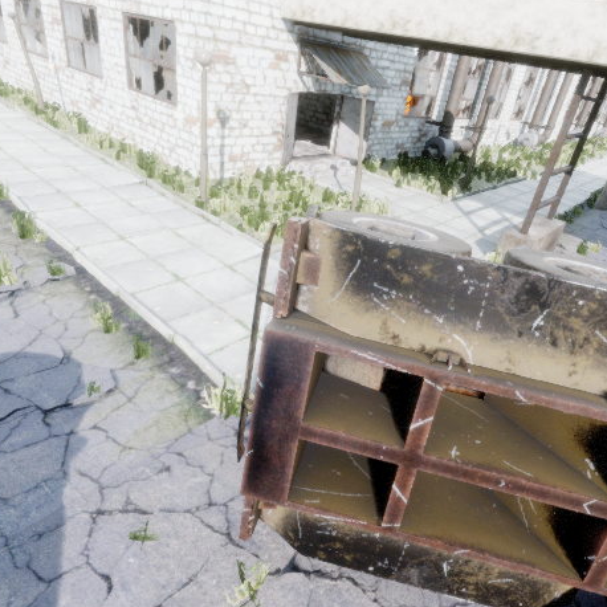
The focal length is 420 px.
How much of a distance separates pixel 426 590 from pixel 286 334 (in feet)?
8.41

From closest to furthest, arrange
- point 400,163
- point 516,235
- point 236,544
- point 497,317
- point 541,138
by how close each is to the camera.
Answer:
1. point 497,317
2. point 236,544
3. point 516,235
4. point 400,163
5. point 541,138

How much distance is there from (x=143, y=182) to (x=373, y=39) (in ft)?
27.6

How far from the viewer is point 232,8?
11015mm

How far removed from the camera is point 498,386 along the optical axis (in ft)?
8.39

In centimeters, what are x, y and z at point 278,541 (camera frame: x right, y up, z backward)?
(-20, -214, -392)

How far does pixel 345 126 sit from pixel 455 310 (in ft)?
48.2

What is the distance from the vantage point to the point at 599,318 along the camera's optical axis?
2.49 meters

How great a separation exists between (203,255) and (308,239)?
236 inches

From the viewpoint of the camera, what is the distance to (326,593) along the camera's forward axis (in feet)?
11.8

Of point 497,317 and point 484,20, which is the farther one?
point 484,20

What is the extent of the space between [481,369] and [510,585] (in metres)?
1.95

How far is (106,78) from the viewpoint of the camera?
14702 mm

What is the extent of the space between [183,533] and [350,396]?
78.6 inches

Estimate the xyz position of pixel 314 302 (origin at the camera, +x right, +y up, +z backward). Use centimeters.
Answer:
(9, 1, -307)

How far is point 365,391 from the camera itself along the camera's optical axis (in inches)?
136

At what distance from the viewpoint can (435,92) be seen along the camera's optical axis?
1980cm

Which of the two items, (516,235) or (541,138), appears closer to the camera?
(516,235)

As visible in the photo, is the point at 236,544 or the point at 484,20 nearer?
the point at 236,544

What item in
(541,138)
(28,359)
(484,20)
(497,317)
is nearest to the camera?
(497,317)

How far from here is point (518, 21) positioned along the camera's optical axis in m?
7.93

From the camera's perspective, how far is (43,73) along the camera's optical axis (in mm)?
18196

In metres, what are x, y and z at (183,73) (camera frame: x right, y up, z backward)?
(-3.21, 6.27, -11.71)
